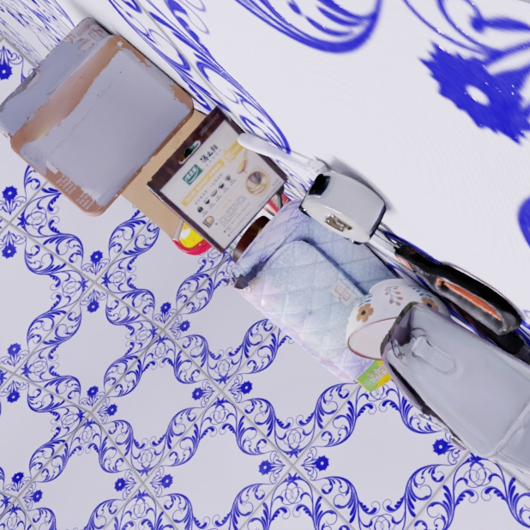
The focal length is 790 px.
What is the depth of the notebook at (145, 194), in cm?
99.6
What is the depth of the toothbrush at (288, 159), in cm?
74.6
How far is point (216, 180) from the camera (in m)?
0.82
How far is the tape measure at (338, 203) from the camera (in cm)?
64.8
